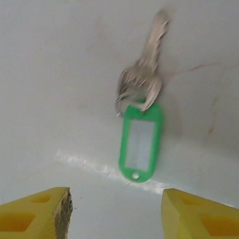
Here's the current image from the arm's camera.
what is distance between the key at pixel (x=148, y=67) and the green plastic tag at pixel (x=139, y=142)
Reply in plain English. From the key at pixel (x=148, y=67) to the green plastic tag at pixel (x=139, y=142) it is 0.044 m.
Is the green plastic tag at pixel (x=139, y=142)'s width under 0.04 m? Yes.
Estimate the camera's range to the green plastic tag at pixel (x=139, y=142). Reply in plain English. From where the picture was taken, the green plastic tag at pixel (x=139, y=142) is about 0.142 m away.
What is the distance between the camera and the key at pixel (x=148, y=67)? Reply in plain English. The scene depth at the key at pixel (x=148, y=67) is 0.136 m.
